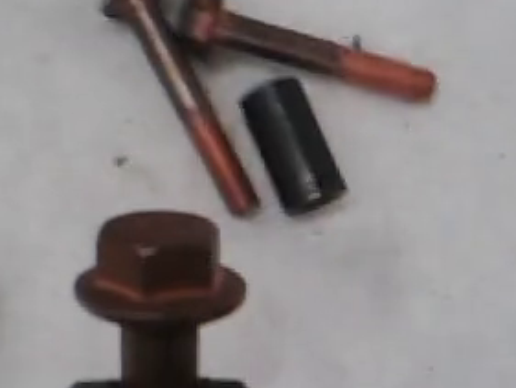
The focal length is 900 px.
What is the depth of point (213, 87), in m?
0.274
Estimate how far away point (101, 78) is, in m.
0.270
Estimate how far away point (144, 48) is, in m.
0.265
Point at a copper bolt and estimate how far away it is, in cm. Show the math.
Pixel: (206, 21)
Opposite edges: (183, 10), (433, 75)
Size in pixels = √((433 - 183)² + (75 - 10)²) = 258 px
True size ≈ 7.9 cm
Distance from the camera = focal length · true size / size in pixels = 900 · 7.9 / 258 = 27.6 cm
